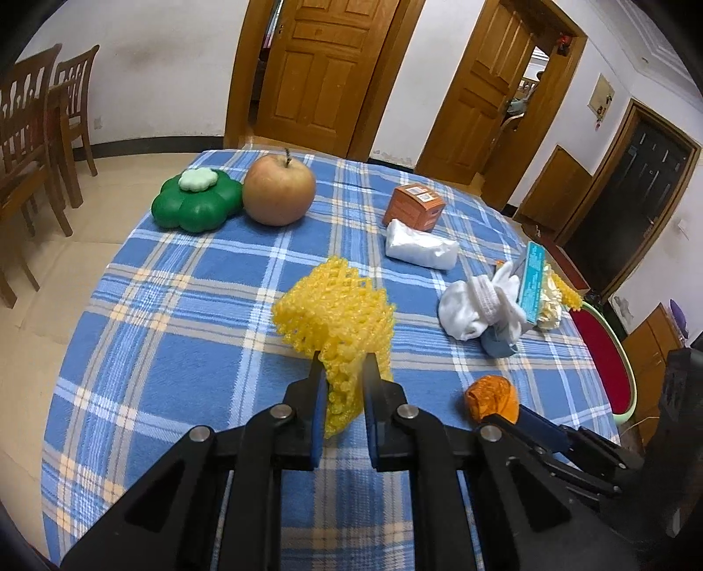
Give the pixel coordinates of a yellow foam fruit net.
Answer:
(338, 308)

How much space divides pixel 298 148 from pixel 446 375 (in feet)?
6.604

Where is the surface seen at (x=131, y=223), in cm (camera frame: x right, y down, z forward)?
(-98.9, -30.6, 90.7)

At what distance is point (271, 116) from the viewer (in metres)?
1.692

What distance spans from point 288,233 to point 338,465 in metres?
0.193

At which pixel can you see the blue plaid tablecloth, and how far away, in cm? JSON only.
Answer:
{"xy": [176, 316], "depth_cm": 15.2}

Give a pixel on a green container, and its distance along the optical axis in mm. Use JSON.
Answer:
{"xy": [198, 201], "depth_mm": 199}

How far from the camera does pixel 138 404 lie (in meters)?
0.107

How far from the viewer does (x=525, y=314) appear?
164mm

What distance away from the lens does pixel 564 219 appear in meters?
2.109

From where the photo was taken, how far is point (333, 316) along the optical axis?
0.109 metres

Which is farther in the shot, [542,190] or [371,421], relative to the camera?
[542,190]

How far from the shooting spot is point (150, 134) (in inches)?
49.10

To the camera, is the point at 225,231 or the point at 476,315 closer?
the point at 476,315

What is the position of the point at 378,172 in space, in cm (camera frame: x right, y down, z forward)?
(4.5, -18.1, 38.4)

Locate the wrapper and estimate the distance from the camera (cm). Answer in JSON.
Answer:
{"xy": [491, 395], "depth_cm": 15.3}

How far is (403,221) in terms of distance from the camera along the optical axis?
0.888 feet

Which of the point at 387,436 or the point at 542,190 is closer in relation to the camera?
the point at 387,436

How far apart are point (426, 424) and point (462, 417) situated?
0.375 ft

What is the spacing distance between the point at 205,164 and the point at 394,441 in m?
0.373

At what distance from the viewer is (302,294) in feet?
0.398
